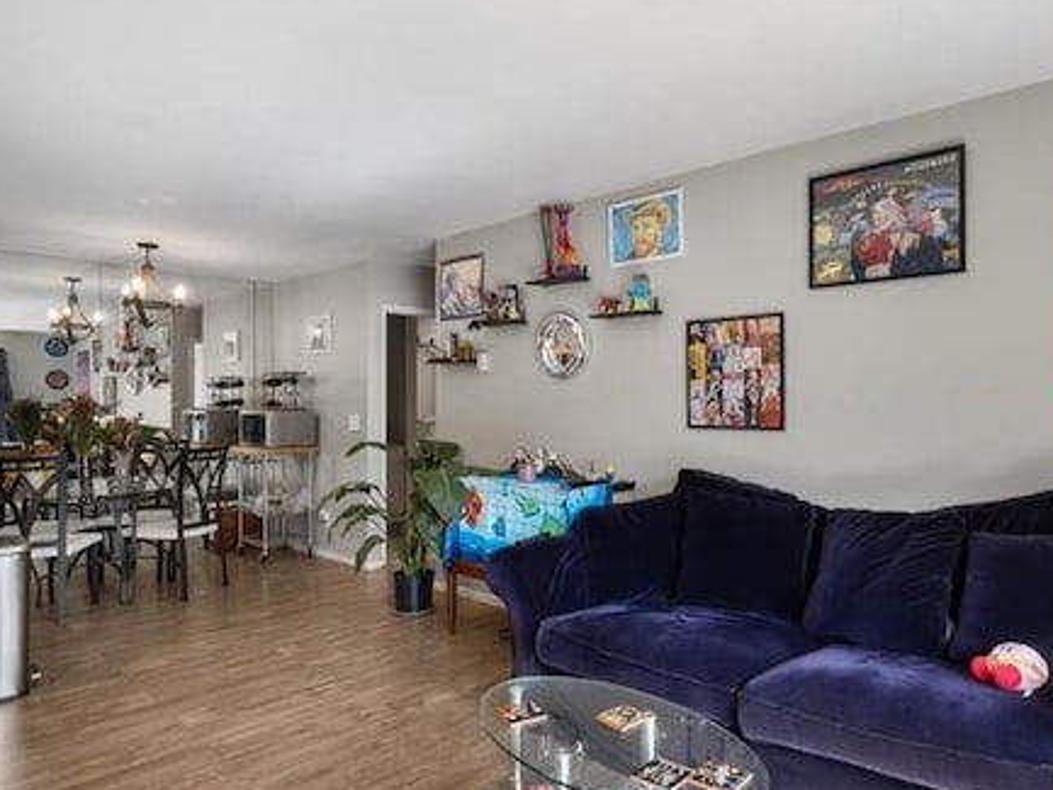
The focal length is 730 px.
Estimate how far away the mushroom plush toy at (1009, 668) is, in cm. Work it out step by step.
Edges: (971, 657), (1049, 679)
Physical span ≈ 22.1 cm
Span in the image = √((1049 - 971)² + (679 - 657)²) = 81 px
Depth = focal length · physical span / span in the image = 730 · 22.1 / 81 = 199.2 cm
